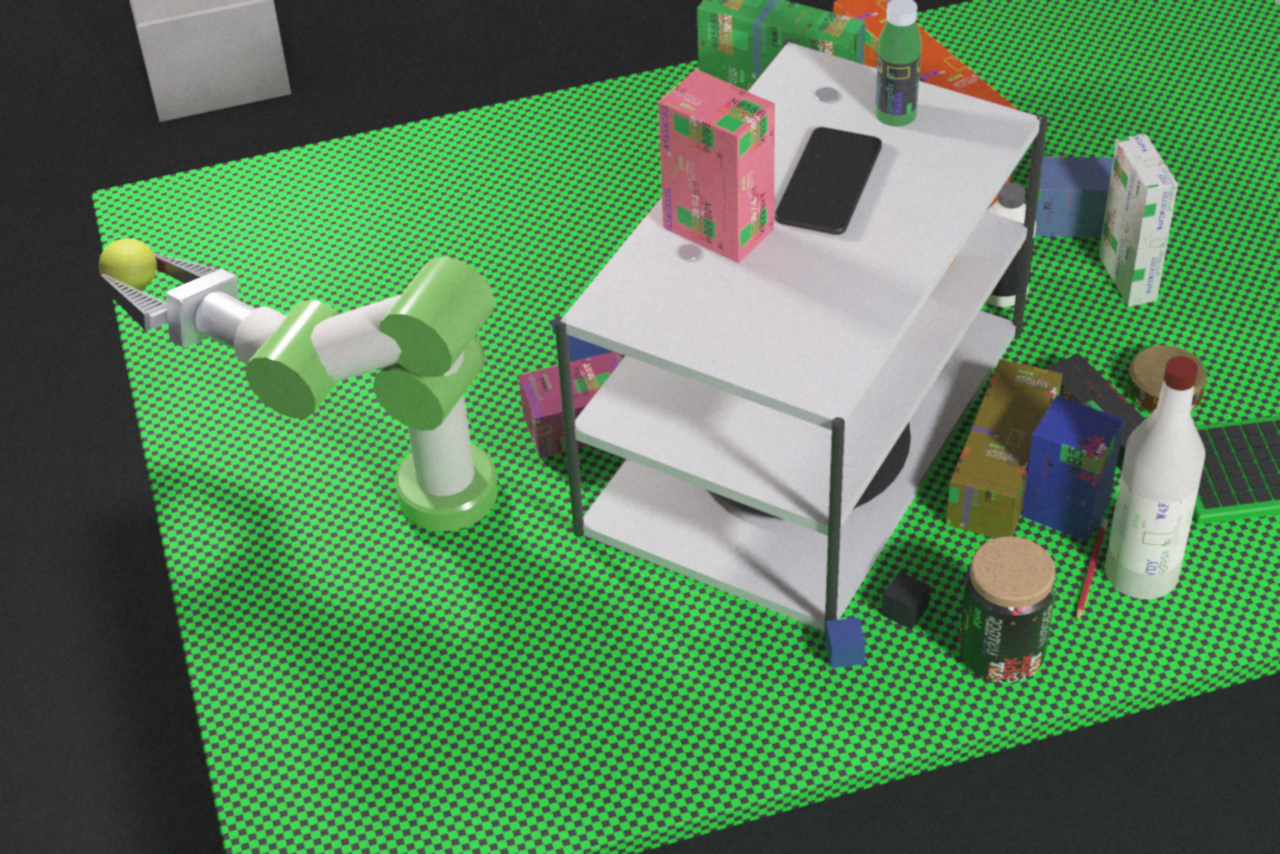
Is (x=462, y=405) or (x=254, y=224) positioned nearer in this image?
(x=462, y=405)

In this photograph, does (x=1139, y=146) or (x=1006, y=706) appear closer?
(x=1006, y=706)

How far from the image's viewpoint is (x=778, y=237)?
7.279 feet

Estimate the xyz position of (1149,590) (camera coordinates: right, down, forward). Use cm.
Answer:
(52.5, 16.8, 227.4)

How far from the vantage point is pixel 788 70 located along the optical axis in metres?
2.405

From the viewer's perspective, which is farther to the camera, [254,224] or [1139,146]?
[254,224]

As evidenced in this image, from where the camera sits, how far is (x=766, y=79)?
2396 millimetres

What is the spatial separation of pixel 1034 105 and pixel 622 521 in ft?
2.892

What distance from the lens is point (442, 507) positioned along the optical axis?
2.362 meters

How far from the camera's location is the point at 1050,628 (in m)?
2.263

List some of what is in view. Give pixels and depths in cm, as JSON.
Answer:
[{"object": "coin", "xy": [826, 94], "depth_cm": 237.1}, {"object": "jar", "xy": [1007, 609], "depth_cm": 213.4}]

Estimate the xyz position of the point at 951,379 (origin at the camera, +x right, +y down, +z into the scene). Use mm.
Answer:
(352, -54, 2493)

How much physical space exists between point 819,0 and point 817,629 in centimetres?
208.6

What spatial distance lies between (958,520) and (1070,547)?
0.121 m

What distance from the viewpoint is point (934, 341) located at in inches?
91.41

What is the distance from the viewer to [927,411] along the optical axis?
246.0 cm

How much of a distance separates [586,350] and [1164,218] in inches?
26.52

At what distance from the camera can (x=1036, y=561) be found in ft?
7.061
